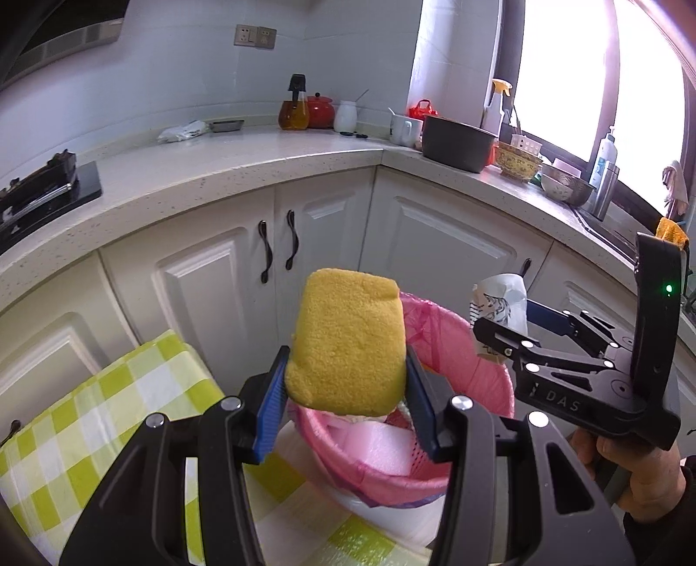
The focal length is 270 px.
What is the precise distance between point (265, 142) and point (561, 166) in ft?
3.339

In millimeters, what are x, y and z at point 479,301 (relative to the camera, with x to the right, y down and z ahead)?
(107, 12, 199)

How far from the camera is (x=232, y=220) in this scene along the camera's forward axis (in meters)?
0.378

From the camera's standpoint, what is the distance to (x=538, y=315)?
194 mm

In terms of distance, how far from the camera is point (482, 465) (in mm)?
50

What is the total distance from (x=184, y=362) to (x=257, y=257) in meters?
0.232

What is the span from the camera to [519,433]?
0.207ft

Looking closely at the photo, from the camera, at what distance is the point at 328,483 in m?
0.233

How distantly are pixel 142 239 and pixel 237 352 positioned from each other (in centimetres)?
33.3

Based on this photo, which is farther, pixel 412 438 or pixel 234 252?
pixel 234 252

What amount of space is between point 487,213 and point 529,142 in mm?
438

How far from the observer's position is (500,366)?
0.271 meters

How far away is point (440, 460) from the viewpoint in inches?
2.55

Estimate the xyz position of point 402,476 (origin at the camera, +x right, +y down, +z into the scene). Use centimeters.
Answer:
(6.5, 22.2, 25.3)

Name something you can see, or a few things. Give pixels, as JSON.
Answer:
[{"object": "checked tablecloth", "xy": [78, 427]}]

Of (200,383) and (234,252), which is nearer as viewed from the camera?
(200,383)

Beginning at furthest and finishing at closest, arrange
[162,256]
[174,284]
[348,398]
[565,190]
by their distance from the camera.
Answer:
[565,190]
[174,284]
[162,256]
[348,398]

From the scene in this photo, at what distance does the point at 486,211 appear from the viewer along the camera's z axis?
493 millimetres
